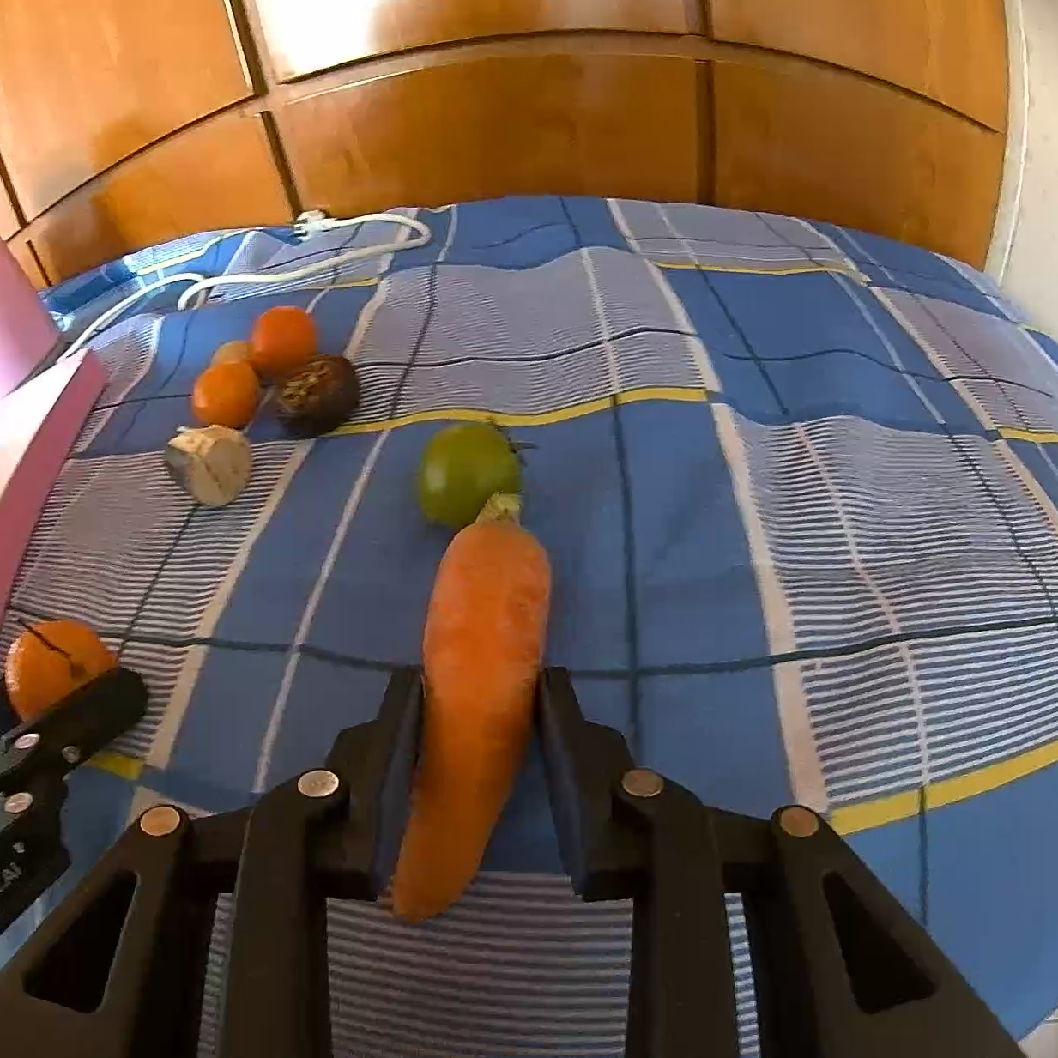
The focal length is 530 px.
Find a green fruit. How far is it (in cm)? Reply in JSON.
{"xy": [472, 463], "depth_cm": 15.3}
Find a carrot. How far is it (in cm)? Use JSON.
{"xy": [491, 595], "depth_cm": 11.9}
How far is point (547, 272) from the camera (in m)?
0.28
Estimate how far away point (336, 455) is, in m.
0.20
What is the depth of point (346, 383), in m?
0.21
